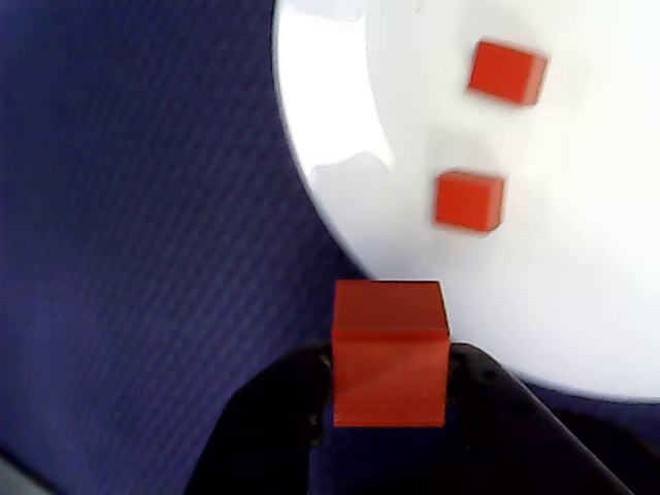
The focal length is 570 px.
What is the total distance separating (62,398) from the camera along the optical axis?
344mm

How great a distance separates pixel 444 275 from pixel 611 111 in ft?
0.326

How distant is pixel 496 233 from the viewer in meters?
0.234

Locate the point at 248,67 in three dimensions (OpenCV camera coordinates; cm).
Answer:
(-5.9, -8.5, 25.5)

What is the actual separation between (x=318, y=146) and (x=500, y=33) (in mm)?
96

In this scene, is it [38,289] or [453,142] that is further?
[38,289]

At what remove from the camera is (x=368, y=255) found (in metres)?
0.246

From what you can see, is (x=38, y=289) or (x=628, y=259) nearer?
(x=628, y=259)

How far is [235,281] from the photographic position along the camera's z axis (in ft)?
0.896

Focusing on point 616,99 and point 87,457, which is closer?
point 616,99

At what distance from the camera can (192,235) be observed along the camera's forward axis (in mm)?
281

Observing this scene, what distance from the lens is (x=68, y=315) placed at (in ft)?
1.083

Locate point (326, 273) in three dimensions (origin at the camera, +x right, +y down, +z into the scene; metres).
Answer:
(-0.020, 0.013, 0.254)

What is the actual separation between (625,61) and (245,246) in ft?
0.634

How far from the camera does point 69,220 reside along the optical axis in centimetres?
32.2

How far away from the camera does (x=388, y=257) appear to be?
0.799 ft

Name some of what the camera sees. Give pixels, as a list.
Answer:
- cube [389,356]

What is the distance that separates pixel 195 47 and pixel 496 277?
0.188 m
